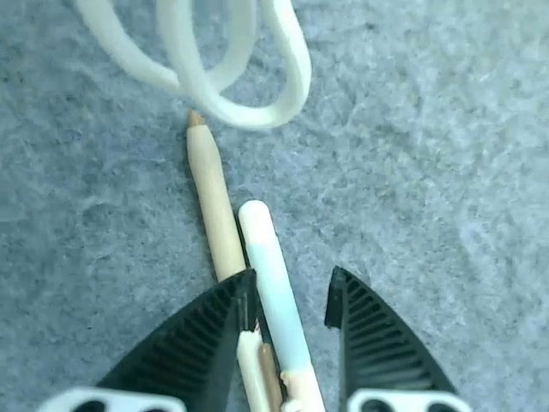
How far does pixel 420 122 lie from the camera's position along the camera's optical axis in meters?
0.143

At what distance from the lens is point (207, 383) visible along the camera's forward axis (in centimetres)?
8.1

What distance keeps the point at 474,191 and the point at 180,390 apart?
0.405 feet

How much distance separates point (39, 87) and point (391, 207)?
0.135m

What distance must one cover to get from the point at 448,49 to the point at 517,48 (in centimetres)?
2.6

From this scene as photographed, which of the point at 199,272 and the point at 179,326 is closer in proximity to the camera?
the point at 179,326

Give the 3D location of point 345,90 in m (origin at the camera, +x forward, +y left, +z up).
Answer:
(0.141, -0.022, 0.042)

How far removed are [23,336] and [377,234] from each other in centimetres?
14.1

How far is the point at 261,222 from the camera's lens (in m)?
0.140

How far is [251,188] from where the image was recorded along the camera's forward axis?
0.144 metres

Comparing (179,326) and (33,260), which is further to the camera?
(33,260)

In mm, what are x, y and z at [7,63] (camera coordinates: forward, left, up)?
(137, 98, 51)

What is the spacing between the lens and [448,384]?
8.0 centimetres

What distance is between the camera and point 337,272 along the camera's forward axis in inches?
4.98

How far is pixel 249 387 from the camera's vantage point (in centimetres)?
13.6

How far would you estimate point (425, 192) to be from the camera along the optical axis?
14.6cm

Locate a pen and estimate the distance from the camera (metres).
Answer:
[270, 274], 0.140 metres

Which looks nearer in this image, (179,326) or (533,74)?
(179,326)
